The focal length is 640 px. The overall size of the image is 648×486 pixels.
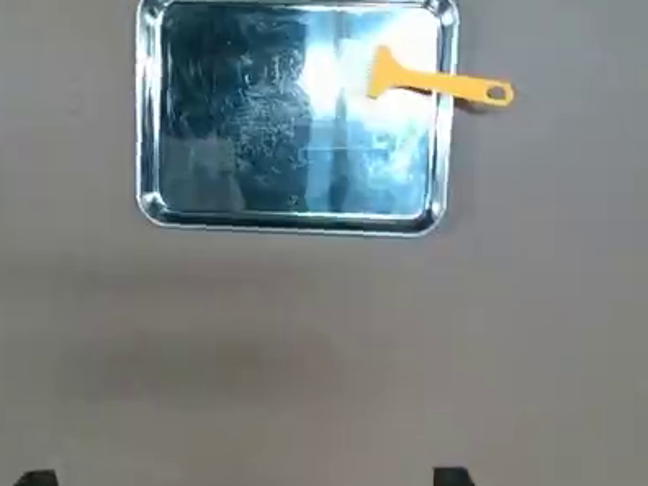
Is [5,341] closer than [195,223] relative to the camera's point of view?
No

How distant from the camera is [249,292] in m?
0.570

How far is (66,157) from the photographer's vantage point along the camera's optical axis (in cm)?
55.7

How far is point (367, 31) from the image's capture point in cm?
53.6

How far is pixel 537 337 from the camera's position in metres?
0.570

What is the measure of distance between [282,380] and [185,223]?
169 mm

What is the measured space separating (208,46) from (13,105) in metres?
0.184

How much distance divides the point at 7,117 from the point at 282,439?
1.270 feet

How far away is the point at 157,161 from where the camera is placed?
550mm

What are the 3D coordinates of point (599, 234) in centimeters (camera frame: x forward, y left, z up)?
(55.6, -23.6, 0.7)

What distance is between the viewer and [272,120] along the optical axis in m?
0.549

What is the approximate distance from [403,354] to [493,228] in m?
0.137

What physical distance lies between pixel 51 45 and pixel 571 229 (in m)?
0.480

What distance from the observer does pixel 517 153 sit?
0.549 meters

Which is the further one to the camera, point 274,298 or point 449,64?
point 274,298

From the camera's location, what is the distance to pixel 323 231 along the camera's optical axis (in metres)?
0.547

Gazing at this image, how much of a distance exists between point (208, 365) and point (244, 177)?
177 millimetres

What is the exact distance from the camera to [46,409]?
591mm

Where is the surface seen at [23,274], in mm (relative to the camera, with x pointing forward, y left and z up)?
(573, 280, -29)

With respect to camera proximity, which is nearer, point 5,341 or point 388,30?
point 388,30

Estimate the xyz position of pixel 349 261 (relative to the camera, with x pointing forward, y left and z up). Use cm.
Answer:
(56.5, -2.2, -1.6)
